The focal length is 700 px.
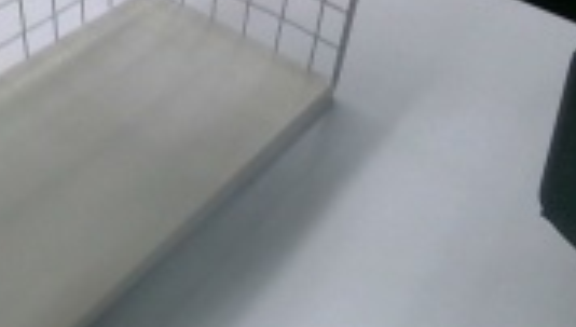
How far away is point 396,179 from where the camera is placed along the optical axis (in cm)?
40.9

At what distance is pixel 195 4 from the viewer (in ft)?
1.613

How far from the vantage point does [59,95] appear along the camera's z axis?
1.275 feet

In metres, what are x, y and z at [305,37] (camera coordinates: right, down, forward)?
(0.011, -0.087, 0.486)

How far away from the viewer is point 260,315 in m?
0.332

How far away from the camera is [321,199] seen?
38.9cm

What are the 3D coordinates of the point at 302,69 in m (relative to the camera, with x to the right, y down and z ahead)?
(0.008, -0.058, 0.438)

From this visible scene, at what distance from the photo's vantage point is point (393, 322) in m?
0.343

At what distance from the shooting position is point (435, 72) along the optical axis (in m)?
0.482

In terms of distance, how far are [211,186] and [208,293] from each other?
5.5 centimetres

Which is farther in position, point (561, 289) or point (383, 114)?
point (383, 114)

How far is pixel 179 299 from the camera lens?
0.330m

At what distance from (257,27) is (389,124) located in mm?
117

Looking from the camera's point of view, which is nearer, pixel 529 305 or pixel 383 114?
pixel 529 305

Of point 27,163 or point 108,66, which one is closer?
point 27,163

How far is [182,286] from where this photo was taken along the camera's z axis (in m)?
0.334

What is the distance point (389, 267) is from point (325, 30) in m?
0.194

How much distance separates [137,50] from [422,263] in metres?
0.206

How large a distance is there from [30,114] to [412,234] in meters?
0.214

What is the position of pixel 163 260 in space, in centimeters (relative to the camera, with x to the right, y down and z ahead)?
(-6.1, 4.7, 34.2)

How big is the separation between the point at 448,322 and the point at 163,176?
0.151 m
